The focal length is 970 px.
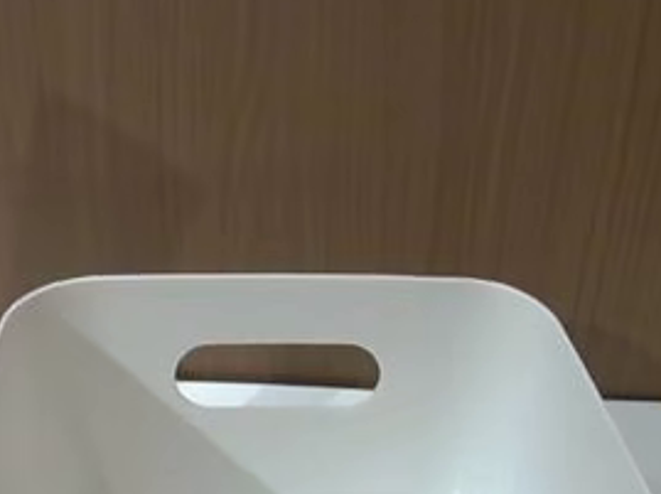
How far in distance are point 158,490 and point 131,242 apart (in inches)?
4.74

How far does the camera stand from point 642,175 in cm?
43.8

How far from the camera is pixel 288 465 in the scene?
39.8cm

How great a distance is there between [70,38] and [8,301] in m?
0.14

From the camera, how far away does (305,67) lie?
41.2 cm

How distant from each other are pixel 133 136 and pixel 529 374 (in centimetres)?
19.8

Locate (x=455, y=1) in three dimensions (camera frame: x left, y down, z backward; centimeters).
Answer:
(-5.1, -10.0, -39.9)

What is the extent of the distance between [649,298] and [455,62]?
6.14 inches

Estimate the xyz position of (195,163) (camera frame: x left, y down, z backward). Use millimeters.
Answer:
(61, -37, -434)

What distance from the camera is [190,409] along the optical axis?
1.253ft

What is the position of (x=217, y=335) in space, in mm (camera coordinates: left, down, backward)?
(43, 34, -364)

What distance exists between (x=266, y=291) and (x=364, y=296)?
0.04 metres

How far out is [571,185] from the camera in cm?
44.0

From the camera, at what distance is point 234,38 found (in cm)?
40.5

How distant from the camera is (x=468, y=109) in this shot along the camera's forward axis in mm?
422

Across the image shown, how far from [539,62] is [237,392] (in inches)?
8.51

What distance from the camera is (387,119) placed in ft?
1.39

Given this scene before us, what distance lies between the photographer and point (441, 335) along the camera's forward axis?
1.222 ft
